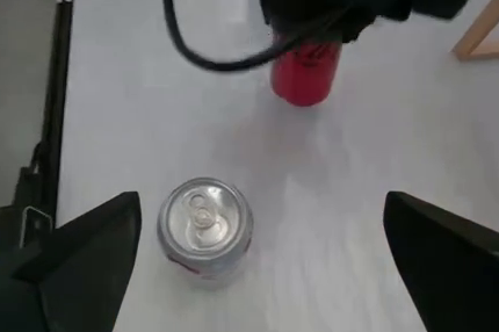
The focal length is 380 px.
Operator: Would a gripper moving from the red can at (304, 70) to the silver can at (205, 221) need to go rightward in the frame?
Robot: no
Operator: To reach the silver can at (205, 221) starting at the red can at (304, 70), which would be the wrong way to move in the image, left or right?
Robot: right
